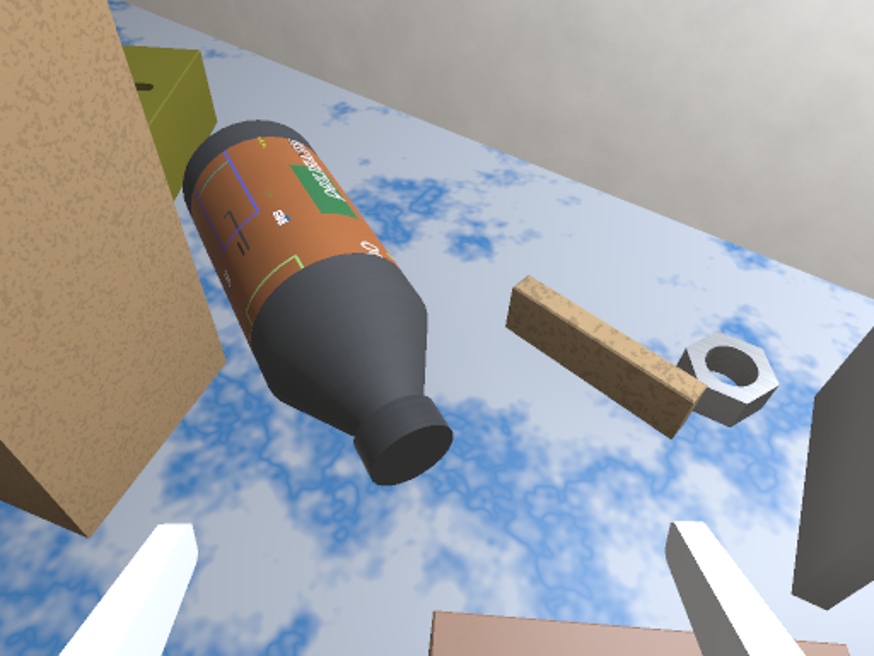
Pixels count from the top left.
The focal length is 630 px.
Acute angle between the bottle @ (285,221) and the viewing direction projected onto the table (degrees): 31°
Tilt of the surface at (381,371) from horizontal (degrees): 30°
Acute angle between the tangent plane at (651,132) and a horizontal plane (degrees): 90°
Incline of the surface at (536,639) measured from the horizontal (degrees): 0°
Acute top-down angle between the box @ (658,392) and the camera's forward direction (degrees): 50°
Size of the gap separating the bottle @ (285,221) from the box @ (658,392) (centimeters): 4 centimeters
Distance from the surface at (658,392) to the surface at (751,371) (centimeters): 5 centimeters
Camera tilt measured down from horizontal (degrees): 48°
